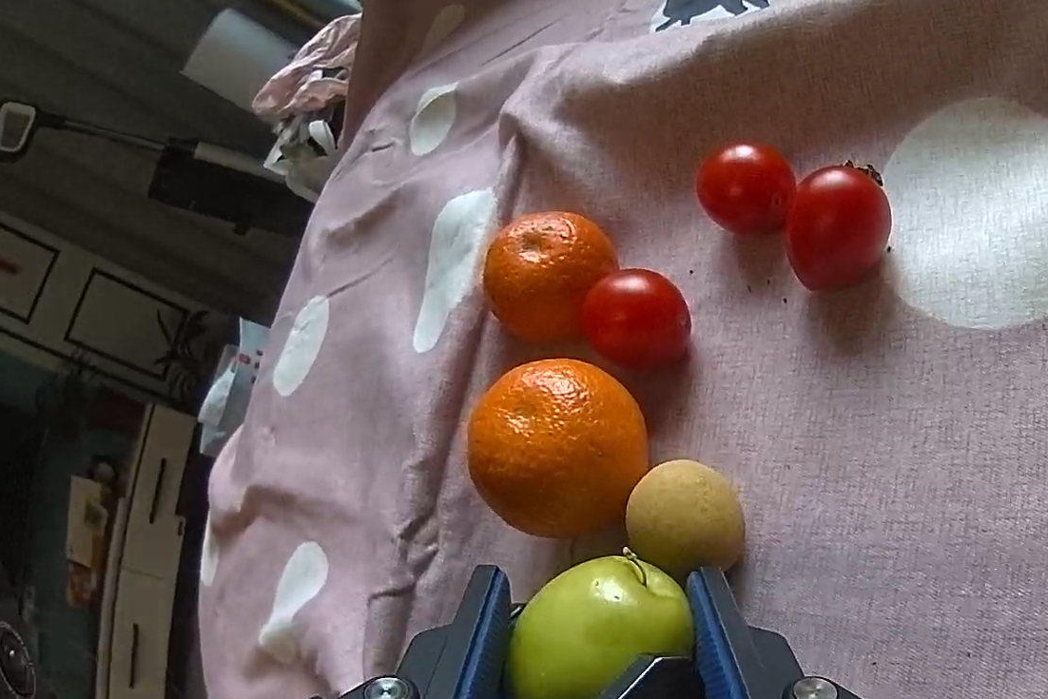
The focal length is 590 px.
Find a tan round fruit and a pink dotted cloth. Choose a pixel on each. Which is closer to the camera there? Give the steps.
Tan round fruit: pixel (683, 517), depth ≈ 12.3 cm
Pink dotted cloth: pixel (1028, 494), depth ≈ 9.3 cm
Compare the depths: 9.3 < 12.3
Closer to the camera: pink dotted cloth
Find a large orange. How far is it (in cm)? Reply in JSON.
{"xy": [557, 446], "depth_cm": 13.1}
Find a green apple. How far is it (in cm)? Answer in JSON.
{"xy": [600, 636], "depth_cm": 10.1}
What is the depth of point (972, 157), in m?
0.117
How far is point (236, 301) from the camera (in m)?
1.910
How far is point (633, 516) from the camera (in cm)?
13.0
